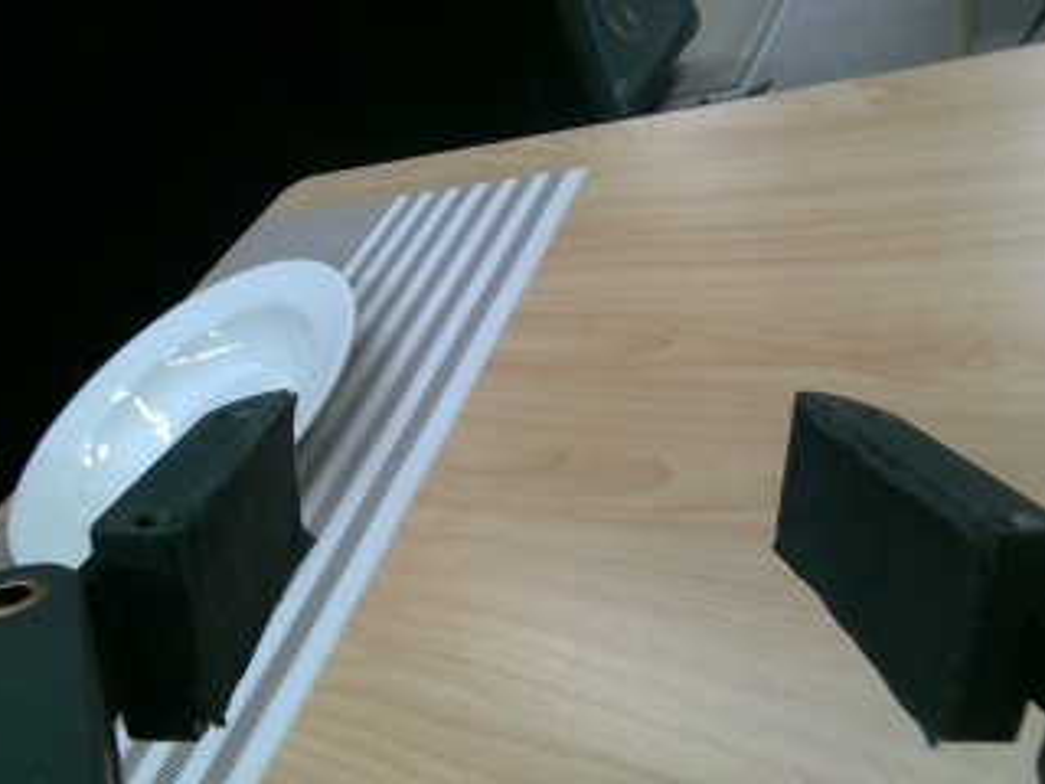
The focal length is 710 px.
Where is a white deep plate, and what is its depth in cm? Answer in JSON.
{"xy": [174, 383], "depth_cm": 41.9}
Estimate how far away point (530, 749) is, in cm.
20.8
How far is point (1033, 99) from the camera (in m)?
0.287
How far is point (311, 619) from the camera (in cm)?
27.7
